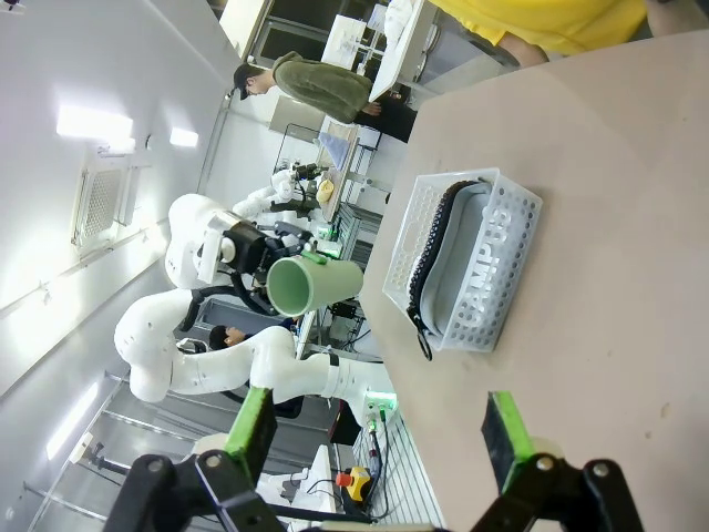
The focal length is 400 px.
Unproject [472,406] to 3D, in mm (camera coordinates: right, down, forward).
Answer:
(143, 161, 458)

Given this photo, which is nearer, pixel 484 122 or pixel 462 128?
pixel 484 122

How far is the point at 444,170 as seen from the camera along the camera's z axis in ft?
2.466

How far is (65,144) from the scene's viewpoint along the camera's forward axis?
70.71 inches

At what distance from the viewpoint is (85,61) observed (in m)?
1.685

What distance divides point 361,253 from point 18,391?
2310 millimetres

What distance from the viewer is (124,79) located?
2190 millimetres

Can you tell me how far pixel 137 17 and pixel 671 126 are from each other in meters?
2.917

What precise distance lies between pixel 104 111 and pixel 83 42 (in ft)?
1.869

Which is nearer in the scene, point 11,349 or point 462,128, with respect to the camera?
point 462,128

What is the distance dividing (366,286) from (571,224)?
75.2cm

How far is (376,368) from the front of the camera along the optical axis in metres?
1.019

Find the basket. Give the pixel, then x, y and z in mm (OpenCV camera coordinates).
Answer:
(504, 261), at (164, -14, 419)

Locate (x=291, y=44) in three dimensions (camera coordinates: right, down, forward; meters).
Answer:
(-0.864, -3.123, 4.819)

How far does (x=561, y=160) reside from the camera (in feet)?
1.318

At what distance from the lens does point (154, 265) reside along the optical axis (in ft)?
12.587

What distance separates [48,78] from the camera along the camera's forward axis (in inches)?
56.23

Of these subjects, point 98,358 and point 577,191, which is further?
point 98,358
